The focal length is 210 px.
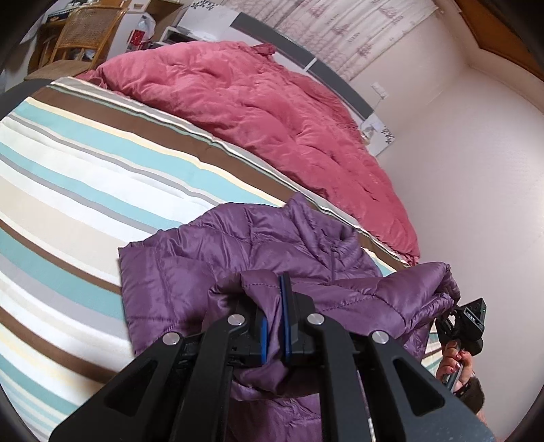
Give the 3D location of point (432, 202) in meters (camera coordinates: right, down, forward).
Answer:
(1.525, -0.237, 1.505)

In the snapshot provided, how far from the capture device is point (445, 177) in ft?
4.679

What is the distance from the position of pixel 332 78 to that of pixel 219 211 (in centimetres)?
225.8

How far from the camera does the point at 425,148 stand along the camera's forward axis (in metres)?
1.728

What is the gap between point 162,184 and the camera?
23.1 cm

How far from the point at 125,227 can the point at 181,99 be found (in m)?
0.354

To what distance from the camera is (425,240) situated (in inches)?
57.87

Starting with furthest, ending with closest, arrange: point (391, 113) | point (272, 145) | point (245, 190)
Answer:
1. point (391, 113)
2. point (272, 145)
3. point (245, 190)

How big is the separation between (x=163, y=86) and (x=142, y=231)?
39.3cm

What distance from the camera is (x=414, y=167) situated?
5.991 feet

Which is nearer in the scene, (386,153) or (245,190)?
(245,190)

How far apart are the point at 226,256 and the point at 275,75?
1.319 meters

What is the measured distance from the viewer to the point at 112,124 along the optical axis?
0.718 feet

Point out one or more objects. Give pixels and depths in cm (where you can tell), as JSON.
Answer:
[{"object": "striped bed", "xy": [68, 163]}, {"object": "pink duvet", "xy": [258, 112], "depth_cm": 52.7}]

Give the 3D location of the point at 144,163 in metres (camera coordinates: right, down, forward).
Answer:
(-0.163, -0.083, 0.227)

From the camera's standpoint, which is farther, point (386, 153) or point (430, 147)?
point (386, 153)

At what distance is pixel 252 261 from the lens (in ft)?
0.726

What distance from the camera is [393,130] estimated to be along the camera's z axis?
2140 millimetres
